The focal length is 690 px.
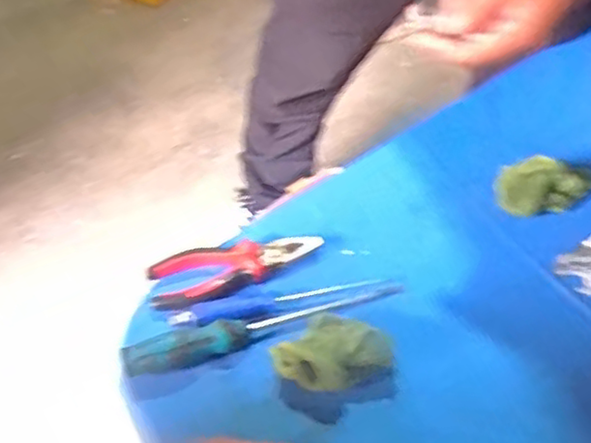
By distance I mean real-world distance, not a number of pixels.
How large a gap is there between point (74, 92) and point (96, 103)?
0.232 feet

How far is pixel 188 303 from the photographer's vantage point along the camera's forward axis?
60.0cm

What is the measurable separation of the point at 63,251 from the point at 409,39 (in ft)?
3.901

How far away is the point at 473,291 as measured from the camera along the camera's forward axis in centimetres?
61.4

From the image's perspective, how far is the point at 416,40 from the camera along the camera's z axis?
21.31 inches

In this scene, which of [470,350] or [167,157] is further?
[167,157]

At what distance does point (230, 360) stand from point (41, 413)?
1162mm

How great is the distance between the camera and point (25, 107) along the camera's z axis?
69.96 inches

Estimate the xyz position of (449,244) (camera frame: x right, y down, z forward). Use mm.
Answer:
(146, 22, 645)

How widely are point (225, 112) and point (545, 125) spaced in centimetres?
103.4

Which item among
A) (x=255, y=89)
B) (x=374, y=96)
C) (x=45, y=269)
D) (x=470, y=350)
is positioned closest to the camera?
(x=470, y=350)

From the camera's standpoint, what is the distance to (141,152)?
5.381 ft

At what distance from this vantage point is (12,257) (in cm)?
153.0

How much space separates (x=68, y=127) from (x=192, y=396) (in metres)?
1.332

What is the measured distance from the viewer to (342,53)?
35.69 inches

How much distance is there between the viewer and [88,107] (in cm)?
177.1

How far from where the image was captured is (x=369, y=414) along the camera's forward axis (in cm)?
54.1

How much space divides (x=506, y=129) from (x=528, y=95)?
0.066 m

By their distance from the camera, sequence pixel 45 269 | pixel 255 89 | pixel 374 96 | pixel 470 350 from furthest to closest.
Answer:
pixel 374 96 → pixel 45 269 → pixel 255 89 → pixel 470 350

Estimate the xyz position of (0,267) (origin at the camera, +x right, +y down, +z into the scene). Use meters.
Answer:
(-0.655, 0.102, 1.539)

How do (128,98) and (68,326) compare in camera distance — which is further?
(128,98)

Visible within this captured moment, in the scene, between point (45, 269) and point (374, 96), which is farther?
point (374, 96)

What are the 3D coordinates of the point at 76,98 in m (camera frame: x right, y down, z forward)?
(-0.563, -0.318, 1.781)
